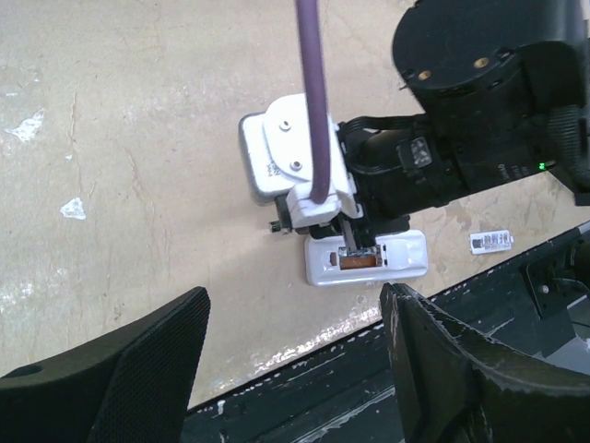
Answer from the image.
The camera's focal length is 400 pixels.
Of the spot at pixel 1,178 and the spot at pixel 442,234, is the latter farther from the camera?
Yes.
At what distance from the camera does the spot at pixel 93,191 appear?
325 mm.
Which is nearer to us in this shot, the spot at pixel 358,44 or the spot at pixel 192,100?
The spot at pixel 192,100.
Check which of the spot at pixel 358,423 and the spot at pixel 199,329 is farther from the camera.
The spot at pixel 358,423.
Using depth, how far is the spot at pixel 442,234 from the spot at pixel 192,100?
293 mm.
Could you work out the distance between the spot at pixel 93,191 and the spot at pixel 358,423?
306 mm.
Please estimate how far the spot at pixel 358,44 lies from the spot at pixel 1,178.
352 mm.
